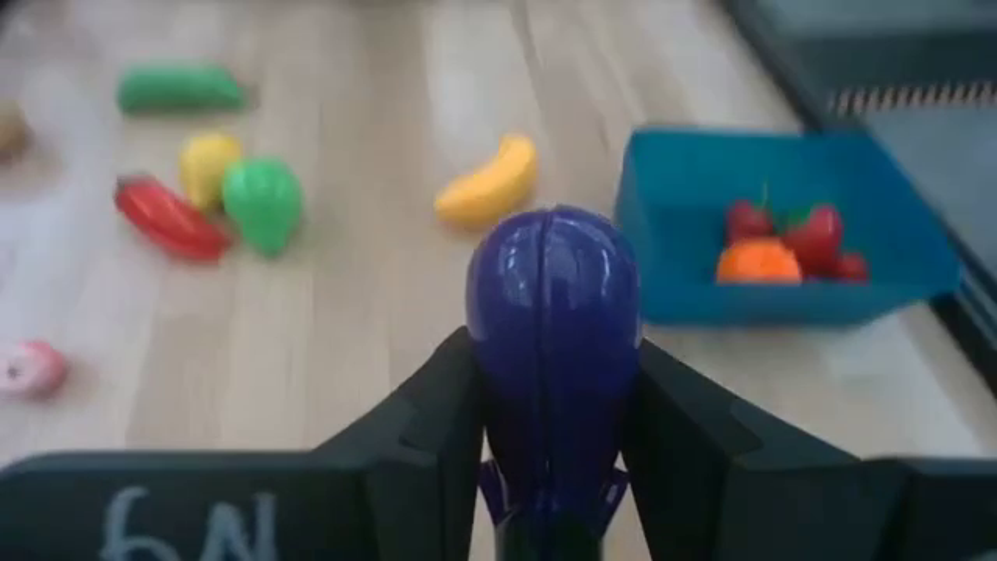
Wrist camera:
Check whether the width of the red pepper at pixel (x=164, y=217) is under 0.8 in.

No

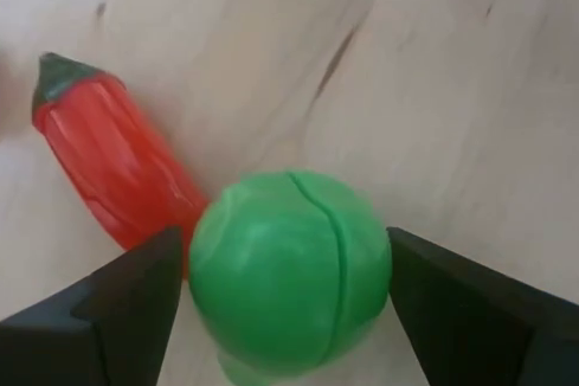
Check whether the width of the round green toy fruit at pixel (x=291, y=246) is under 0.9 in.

No

